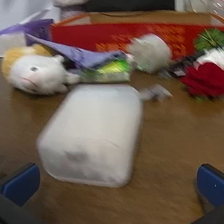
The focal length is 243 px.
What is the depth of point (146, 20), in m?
0.596
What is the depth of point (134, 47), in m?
0.352
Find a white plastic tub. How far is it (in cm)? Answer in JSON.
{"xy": [90, 134], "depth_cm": 15.9}
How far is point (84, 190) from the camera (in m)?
0.166
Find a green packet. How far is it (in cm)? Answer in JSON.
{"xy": [109, 71], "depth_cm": 33.0}
